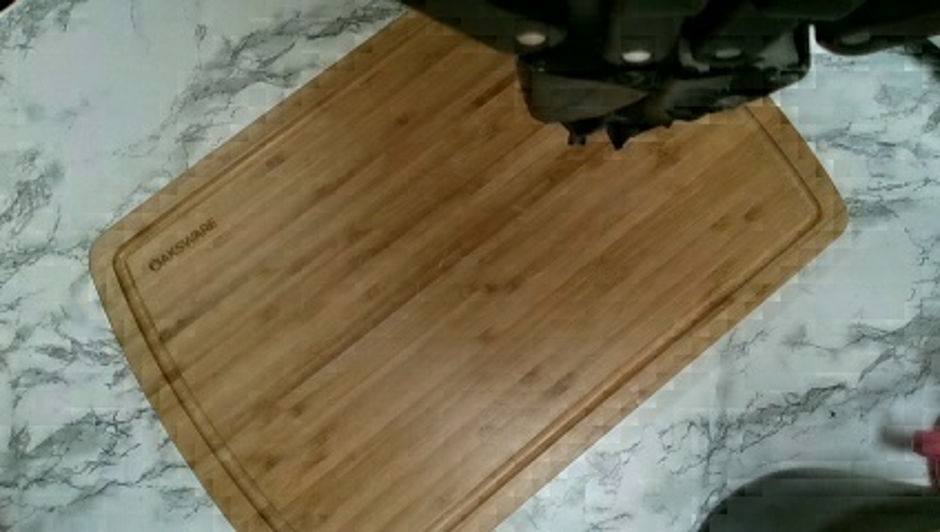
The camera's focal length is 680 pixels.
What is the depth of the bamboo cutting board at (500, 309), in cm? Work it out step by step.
Physical span ≈ 29.2 cm
Edge pixels: (325, 74), (595, 437)
Span in the image = √((595 - 325)² + (437 - 74)²) = 452 px
Distance = focal length · physical span / span in the image = 680 · 29.2 / 452 = 43.9 cm
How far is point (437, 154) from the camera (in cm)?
44.3
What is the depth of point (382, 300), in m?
0.424
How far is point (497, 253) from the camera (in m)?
0.427
